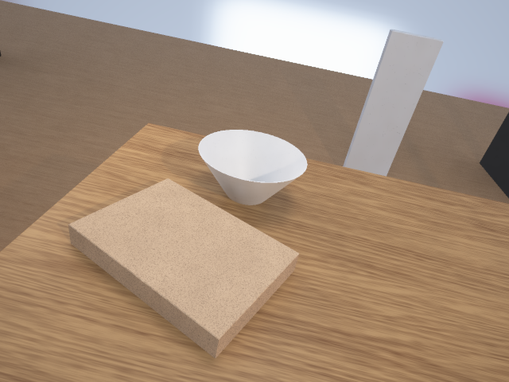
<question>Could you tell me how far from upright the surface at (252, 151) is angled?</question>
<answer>34 deg</answer>
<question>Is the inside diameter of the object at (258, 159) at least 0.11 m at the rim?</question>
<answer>Yes</answer>
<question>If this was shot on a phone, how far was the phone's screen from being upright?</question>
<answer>32 deg</answer>
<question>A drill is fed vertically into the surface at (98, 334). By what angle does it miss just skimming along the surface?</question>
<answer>90 deg</answer>
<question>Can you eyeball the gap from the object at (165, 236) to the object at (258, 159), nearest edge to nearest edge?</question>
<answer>0.04 m</answer>
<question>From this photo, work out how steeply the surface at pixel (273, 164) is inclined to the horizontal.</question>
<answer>56 deg</answer>
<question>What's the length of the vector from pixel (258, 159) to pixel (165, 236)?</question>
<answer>0.24 m</answer>
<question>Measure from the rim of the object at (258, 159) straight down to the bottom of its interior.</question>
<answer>0.07 m</answer>
